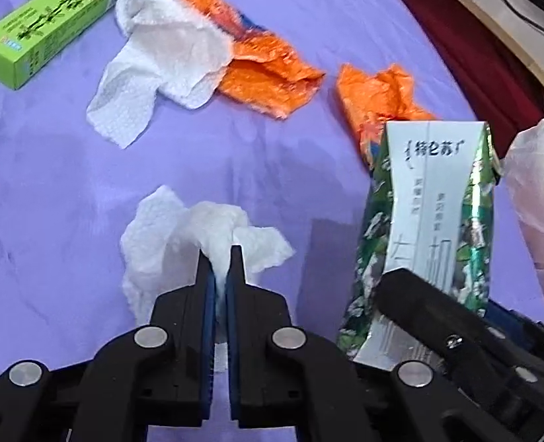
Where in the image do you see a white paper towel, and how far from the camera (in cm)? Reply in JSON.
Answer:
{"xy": [160, 59], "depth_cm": 25.8}

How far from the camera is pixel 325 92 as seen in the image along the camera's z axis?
313 mm

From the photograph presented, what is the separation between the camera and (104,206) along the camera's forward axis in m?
0.203

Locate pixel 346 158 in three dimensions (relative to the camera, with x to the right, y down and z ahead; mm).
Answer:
(53, -43, 284)

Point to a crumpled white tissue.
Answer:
(180, 238)

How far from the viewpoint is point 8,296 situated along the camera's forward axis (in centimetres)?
16.3

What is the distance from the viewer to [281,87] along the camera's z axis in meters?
0.283

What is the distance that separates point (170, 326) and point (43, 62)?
0.231 metres

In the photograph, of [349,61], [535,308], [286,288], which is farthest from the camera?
[349,61]

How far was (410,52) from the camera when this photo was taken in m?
0.401

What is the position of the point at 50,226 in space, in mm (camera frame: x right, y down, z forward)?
(-112, 6, 186)

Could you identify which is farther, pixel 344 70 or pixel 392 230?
pixel 344 70

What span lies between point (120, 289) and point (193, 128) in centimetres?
11.4

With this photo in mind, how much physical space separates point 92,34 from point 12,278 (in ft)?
0.641

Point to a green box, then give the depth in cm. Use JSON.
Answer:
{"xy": [51, 24], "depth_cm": 21.8}

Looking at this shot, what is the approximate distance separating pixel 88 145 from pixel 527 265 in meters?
0.355

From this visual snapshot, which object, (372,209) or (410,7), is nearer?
(372,209)

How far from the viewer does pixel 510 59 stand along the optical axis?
50.2cm

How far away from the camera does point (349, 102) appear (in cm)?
29.3

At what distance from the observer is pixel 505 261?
0.297m
